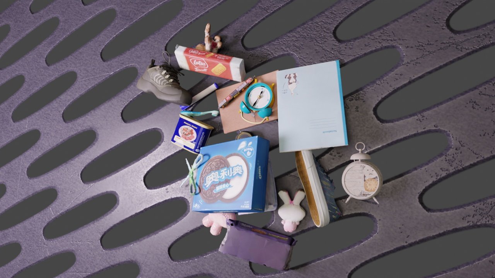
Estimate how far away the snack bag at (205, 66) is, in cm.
108.3
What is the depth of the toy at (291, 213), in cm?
98.8
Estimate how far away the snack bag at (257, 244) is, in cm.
98.8
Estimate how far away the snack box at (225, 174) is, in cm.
98.5
